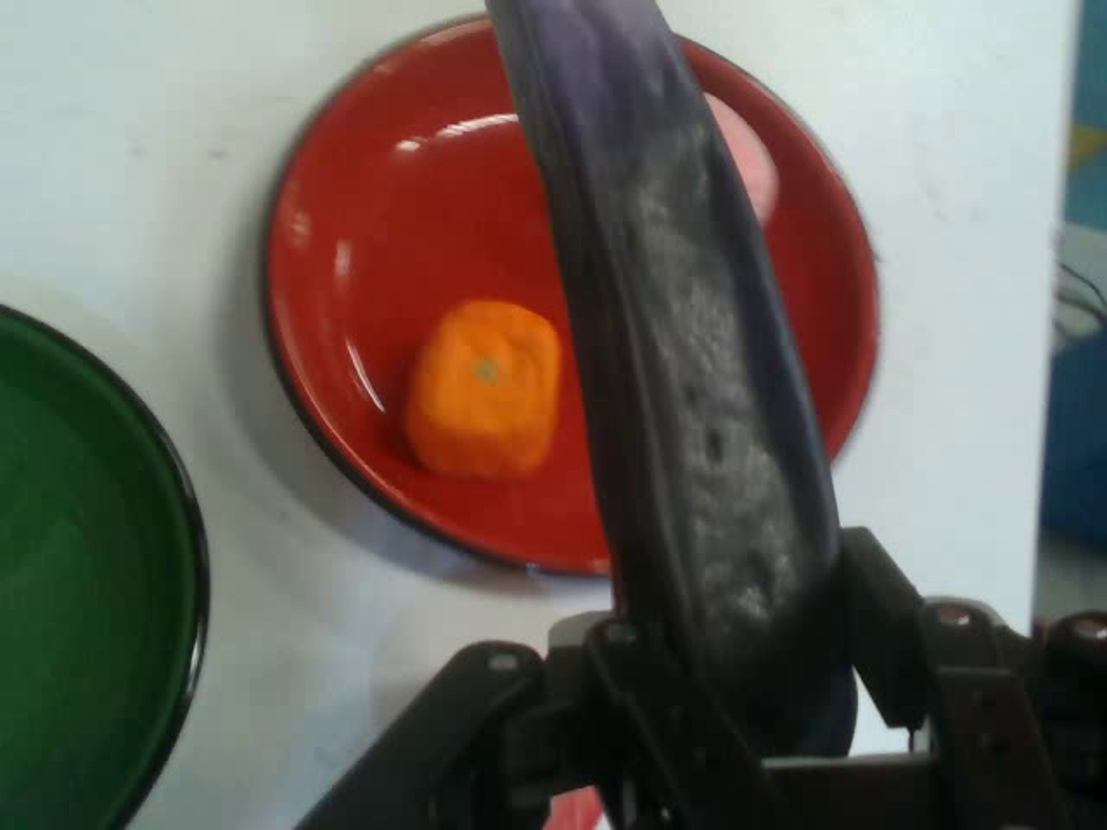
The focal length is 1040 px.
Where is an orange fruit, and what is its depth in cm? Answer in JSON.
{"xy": [486, 388], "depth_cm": 36.1}
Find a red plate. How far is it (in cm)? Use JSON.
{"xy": [348, 279], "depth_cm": 40.9}
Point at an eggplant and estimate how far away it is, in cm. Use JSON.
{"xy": [694, 398], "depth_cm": 16.5}
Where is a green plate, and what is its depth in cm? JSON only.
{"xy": [71, 569], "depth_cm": 36.0}
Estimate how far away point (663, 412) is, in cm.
16.3
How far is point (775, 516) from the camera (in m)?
0.166
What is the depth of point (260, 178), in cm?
42.3
